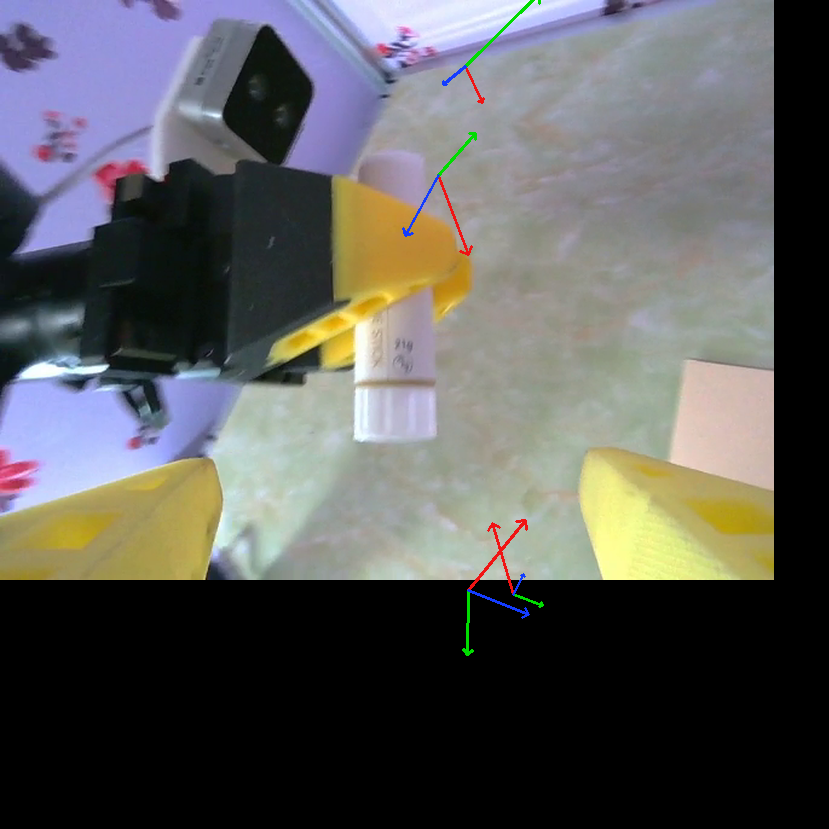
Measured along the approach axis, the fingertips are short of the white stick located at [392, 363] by 0.046 m.
